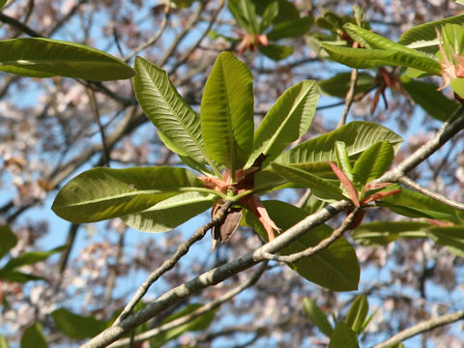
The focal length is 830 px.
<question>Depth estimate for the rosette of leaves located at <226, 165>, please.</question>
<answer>94.4 cm.</answer>
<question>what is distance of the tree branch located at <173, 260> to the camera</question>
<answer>85.9 cm.</answer>
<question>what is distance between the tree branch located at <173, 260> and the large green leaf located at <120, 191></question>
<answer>10.8 cm.</answer>
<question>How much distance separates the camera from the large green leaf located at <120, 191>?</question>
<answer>91.5 cm.</answer>
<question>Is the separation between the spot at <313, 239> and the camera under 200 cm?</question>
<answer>Yes.</answer>
